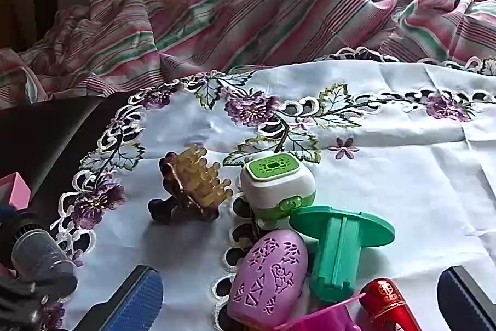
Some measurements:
If the frame were rotated by two half-turns, where would the brown comb sit relative to the red tube, right or left? Answer in JSON.
Answer:
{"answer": "left"}
To pan the camera from the red tube toward the brown comb, which way should it not turn, right or left? Answer in JSON.
Answer:
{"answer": "right"}
If you had to point to where the green spool isn't, would you point left or right of centre? Answer in JSON.
Answer:
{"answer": "left"}
